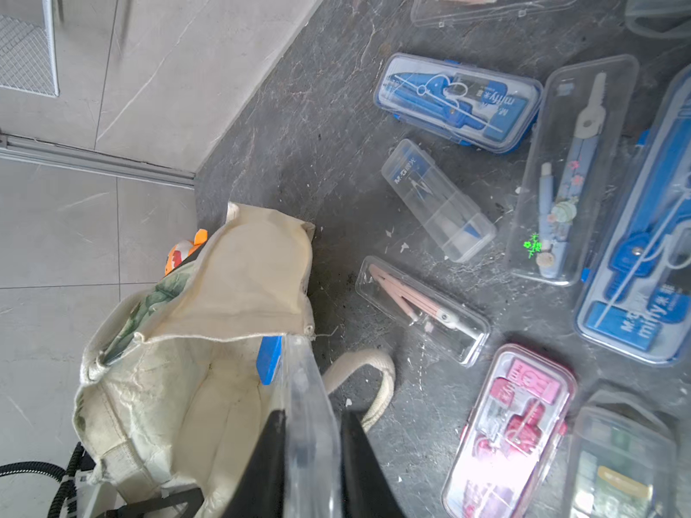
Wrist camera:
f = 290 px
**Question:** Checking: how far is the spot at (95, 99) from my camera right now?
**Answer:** 20.6 inches

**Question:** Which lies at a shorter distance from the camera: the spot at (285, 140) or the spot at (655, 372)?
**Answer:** The spot at (655, 372)

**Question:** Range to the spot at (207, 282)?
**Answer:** 11.2 inches

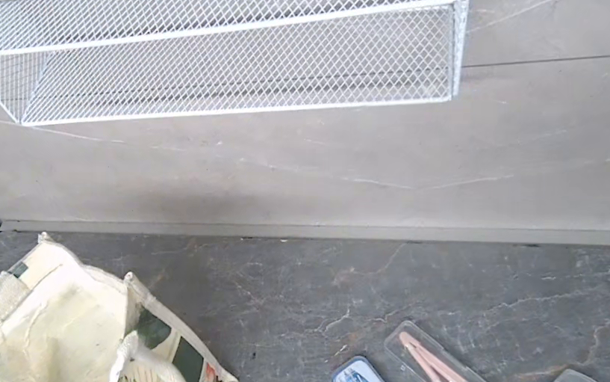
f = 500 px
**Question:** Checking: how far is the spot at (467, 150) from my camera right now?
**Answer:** 23.7 inches

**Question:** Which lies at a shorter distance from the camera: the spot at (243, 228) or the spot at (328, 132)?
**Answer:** The spot at (328, 132)

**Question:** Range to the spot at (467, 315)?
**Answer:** 24.3 inches

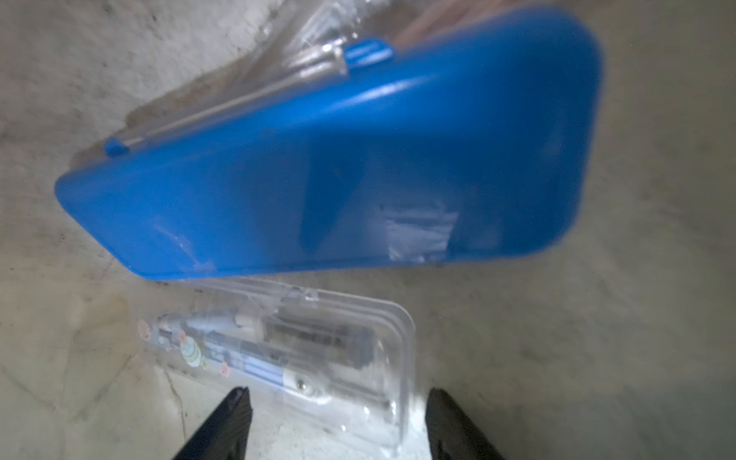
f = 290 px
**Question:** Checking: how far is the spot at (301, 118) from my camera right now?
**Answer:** 2.7 inches

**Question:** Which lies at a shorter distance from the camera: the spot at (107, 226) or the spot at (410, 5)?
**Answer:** The spot at (410, 5)

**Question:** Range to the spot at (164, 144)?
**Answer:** 3.3 inches

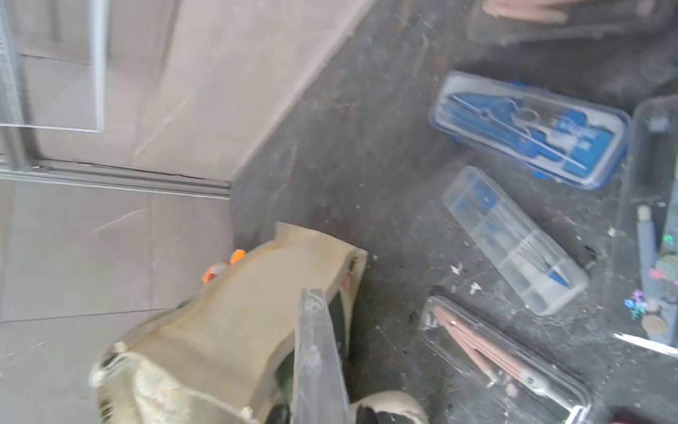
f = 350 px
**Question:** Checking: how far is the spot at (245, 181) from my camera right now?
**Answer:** 31.0 inches

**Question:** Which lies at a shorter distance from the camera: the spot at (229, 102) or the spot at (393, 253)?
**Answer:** The spot at (393, 253)

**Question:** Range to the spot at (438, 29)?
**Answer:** 14.6 inches

